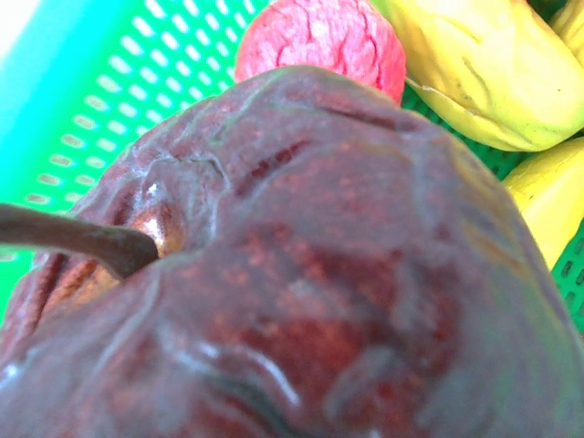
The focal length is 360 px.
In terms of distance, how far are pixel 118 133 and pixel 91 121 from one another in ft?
0.04

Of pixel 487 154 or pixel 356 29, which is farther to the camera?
pixel 487 154

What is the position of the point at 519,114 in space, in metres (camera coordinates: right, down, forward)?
(0.082, -0.037, 0.128)

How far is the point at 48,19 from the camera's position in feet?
0.32

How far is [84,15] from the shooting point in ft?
0.34

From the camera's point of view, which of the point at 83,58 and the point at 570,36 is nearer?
the point at 83,58

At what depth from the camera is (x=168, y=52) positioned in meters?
0.13

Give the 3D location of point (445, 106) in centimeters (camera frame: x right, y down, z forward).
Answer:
(6.4, -4.5, 14.7)

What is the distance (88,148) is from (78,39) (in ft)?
0.11

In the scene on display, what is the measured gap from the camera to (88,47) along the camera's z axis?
0.350 feet

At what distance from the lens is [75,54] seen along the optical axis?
0.10 metres

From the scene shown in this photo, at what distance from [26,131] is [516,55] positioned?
0.16 metres

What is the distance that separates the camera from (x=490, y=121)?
0.14 metres

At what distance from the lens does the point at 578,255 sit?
156mm

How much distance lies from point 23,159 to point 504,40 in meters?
0.16

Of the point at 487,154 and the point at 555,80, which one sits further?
the point at 487,154

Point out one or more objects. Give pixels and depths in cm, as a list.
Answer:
- red fruit [319, 36]: 11.6 cm

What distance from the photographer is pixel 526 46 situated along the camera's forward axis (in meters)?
0.12
